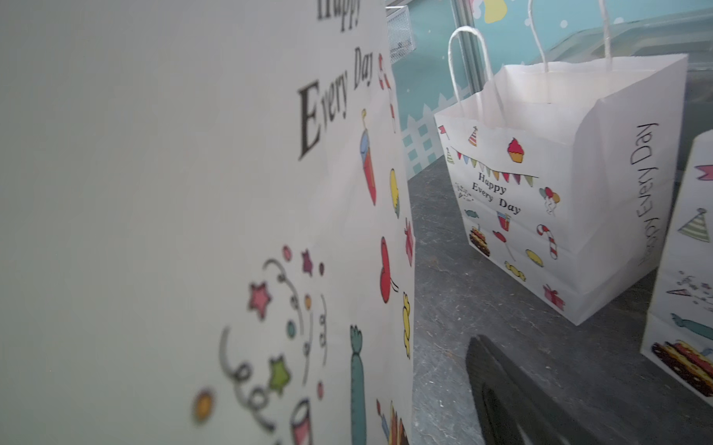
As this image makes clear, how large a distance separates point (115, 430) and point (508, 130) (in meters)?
0.338

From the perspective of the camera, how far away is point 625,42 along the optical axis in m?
0.397

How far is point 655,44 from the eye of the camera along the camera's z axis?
1.176 feet

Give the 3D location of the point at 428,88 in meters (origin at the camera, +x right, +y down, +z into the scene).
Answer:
(0.217, -0.382, 0.783)

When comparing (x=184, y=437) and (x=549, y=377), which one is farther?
(x=549, y=377)

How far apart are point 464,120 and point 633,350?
0.330 meters

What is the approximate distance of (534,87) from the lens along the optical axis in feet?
1.223

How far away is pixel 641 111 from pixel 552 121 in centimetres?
12.6

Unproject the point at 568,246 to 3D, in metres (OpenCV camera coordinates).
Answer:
(0.233, 0.024, 0.292)

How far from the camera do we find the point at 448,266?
0.530 metres

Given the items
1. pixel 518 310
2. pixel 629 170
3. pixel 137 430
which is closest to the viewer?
pixel 137 430

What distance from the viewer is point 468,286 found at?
48.0 cm

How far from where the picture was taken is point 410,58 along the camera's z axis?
2.404 ft

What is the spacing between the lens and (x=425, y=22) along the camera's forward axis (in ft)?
2.312

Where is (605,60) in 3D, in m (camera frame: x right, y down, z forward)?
(0.273, -0.165, 0.284)

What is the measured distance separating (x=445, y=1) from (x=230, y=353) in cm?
91.3

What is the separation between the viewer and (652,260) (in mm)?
358

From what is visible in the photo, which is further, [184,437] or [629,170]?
[629,170]

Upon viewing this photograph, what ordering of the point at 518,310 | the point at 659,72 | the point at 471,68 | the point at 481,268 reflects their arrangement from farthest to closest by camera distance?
the point at 471,68 → the point at 481,268 → the point at 518,310 → the point at 659,72

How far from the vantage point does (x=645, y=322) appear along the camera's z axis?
33.9 centimetres

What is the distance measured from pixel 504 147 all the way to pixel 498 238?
6.73 inches

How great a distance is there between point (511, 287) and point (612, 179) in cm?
21.3
